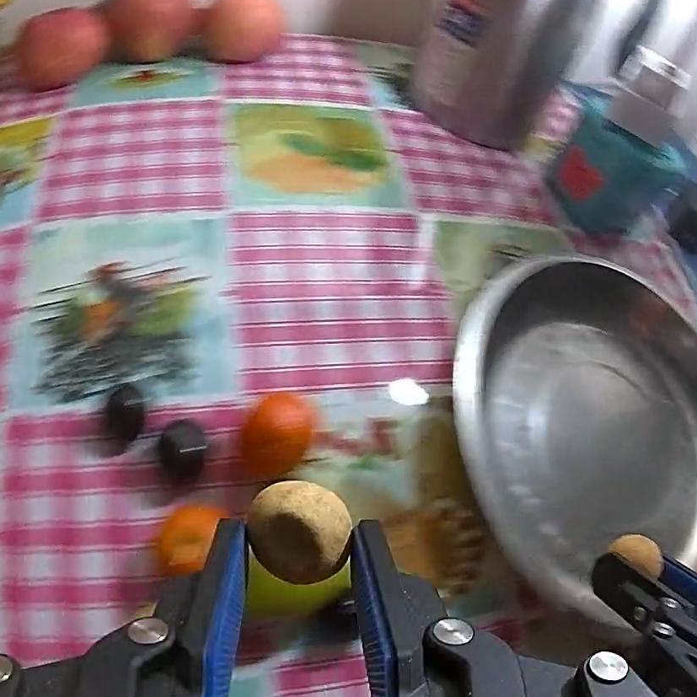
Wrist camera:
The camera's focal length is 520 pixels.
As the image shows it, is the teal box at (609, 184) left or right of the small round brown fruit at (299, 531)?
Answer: Right
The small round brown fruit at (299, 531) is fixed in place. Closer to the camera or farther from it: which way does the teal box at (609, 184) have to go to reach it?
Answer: Closer
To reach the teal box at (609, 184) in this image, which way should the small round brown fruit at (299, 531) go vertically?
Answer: Up
